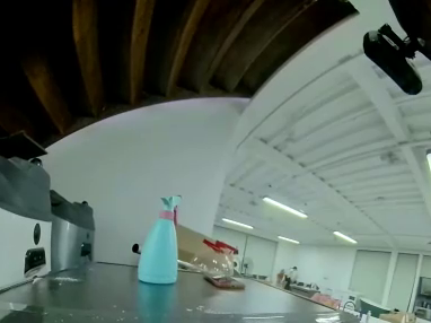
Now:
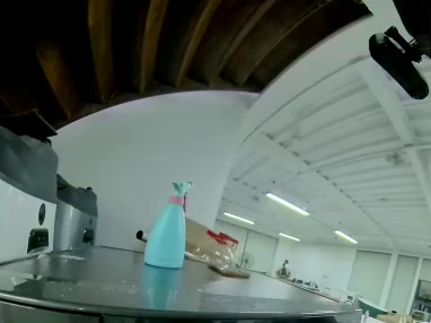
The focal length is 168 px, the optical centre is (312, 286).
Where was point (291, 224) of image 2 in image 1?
[290, 227]
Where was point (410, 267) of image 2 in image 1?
[410, 264]
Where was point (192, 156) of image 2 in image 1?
[186, 164]
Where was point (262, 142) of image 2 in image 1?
[256, 147]
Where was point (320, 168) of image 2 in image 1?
[316, 170]
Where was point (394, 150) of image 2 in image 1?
[388, 148]
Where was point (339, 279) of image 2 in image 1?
[339, 280]
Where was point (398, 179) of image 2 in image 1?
[394, 177]
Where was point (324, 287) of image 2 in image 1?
[325, 288]
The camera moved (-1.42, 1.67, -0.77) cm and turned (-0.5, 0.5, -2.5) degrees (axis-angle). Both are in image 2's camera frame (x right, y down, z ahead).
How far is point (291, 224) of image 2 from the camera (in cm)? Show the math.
Same point in image 1: (290, 227)
Lens distortion: small
With the camera's turn undone = (290, 227) rotated by (0.5, -0.5, 2.5) degrees = (291, 224)
Disparity in x = 291 - 291 = 0 px, too small to triangulate
Depth ≈ 524.9 cm
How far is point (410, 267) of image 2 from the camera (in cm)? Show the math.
Same point in image 1: (410, 264)
Lens distortion: too large to triangulate
Depth ≈ 479.6 cm
